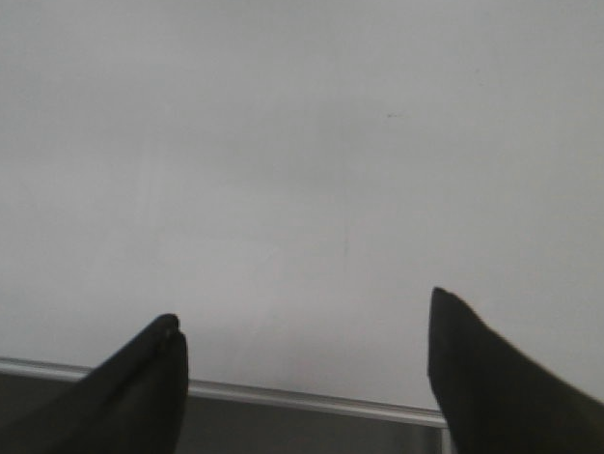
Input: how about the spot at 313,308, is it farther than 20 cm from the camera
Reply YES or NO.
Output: YES
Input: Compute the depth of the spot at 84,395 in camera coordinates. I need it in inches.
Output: 3.1 in
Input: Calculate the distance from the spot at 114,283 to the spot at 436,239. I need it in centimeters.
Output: 24.2 cm
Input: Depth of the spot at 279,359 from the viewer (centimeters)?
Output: 39.1 cm
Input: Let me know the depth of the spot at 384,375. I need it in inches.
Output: 15.3 in
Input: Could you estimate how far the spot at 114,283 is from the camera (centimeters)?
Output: 36.7 cm
